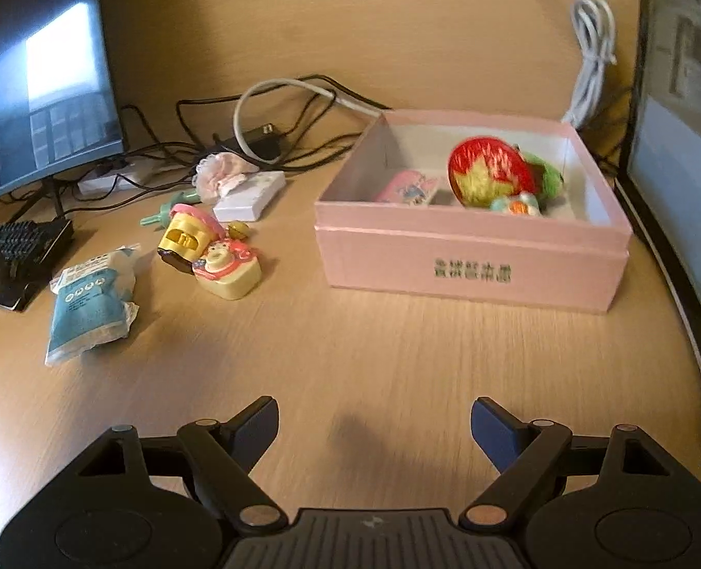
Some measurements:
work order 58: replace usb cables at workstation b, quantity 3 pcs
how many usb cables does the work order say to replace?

3 pcs

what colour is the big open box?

light pink

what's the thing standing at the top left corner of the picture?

it's a monitor with a dark frame.

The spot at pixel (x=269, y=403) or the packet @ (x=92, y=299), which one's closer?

The spot at pixel (x=269, y=403) is in front.

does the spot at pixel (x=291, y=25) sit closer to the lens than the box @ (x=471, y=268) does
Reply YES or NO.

NO

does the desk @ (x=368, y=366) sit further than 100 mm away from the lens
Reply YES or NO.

YES

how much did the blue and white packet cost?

i can't tell its price from the photo.

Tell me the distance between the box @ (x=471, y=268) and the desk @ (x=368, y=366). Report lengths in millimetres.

Somewhere around 88 mm.

